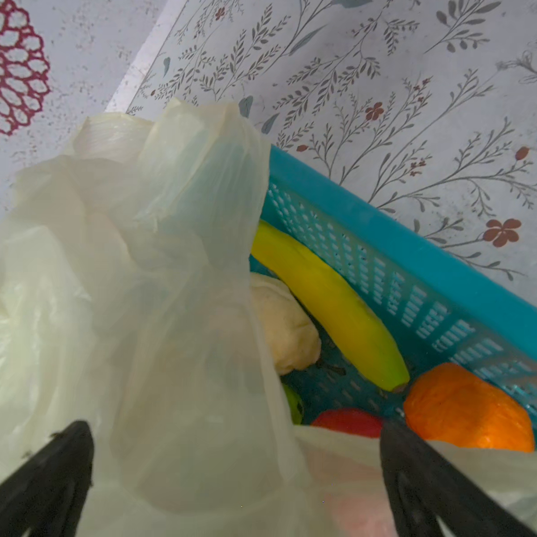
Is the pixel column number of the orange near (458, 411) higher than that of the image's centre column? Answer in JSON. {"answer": "yes"}
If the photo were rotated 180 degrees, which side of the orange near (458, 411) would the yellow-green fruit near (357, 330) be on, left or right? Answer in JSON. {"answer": "right"}
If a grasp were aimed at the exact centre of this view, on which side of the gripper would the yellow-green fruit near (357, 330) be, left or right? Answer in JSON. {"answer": "right"}
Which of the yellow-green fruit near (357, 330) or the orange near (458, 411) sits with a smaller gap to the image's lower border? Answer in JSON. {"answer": "the orange"}
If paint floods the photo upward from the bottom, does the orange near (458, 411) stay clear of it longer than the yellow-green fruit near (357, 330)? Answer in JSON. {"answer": "no"}
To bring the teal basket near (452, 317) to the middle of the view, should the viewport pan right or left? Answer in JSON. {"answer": "right"}
